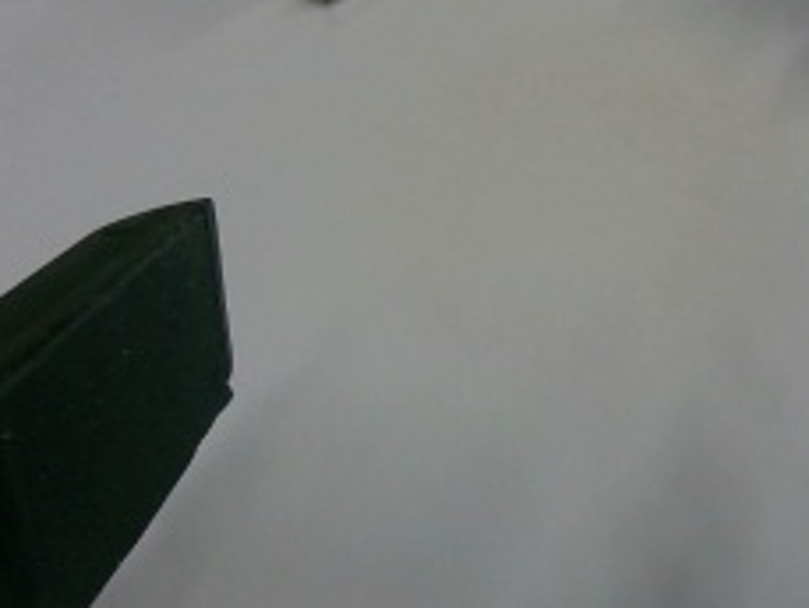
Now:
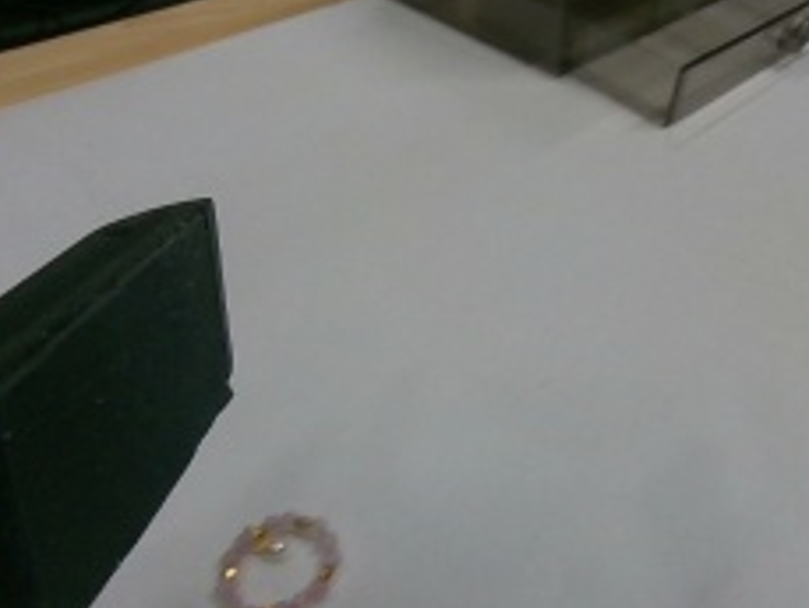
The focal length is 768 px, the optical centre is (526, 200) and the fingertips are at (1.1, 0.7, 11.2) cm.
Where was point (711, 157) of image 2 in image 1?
[382, 32]
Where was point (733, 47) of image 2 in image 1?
out of view
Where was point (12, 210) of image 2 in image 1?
out of view
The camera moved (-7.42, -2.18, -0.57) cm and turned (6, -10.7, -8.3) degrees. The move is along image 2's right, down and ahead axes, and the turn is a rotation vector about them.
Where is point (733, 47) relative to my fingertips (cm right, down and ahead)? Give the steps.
Same point in image 1: out of view, so can't triangulate
Depth ≈ 35.5 cm
Right of the camera = (x − centre x) × depth / focal length = (733 − 526) × 35.5 / 768 = 9.6 cm
Down from the camera = (y − centre y) × depth / focal length = (47 − 200) × 35.5 / 768 = -7.1 cm
Offset = (right, down, depth) − fingertips = (9.6, -7.1, 35.5) − (1.1, 0.7, 11.2) = (8.5, -7.8, 24.3) cm
Between the fingers? no
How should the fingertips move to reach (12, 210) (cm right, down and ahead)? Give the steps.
Same point in image 1: out of view, so can't triangulate
Depth ≈ 26.8 cm
Right of the camera ≈ -18.1 cm
Down from the camera ≈ 0.4 cm
Offset = (right, down, depth) − fingertips = (-18.1, 0.4, 26.8) − (1.1, 0.7, 11.2) = (-19.2, -0.3, 15.6) cm
Between the fingers? no
